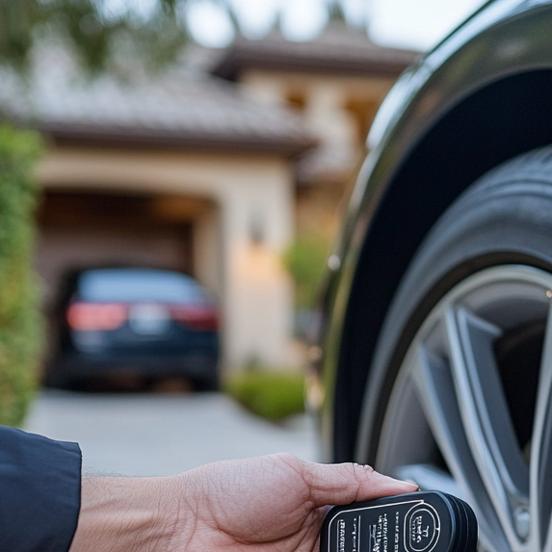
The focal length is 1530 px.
1. dist the black handheld device seen at [397, 538] to the point at [28, 517]? Roughly is fine.
Approximately 255 millimetres.
2. What is the depth value of the black handheld device? Roughly is fine.
Approximately 1052 millimetres.
3. how far is the point at [238, 499] from the point at [314, 497] in real life
Roughly is fine.
Approximately 60 millimetres.
4. Who is nearer to the camera, the point at [467, 158] or the point at [238, 499]?
The point at [238, 499].
5. what depth is the point at [314, 497] at
Roughly is fine.
Approximately 1110 millimetres.
6. How far is the point at [28, 517] from where the picture was taken? Roughly is fine.
Approximately 966 millimetres.
